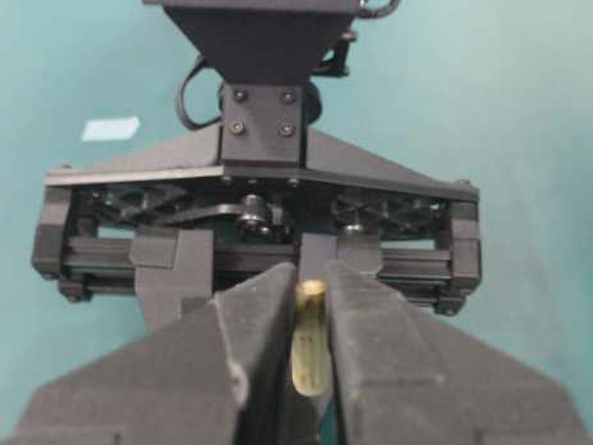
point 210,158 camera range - 26.6 cm.
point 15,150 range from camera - 42.6 cm.
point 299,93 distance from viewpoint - 26.9 cm.
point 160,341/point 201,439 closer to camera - Point 201,439.
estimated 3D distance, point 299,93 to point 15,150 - 21.3 cm.
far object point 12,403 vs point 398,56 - Point 398,56.
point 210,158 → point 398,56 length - 27.0 cm.
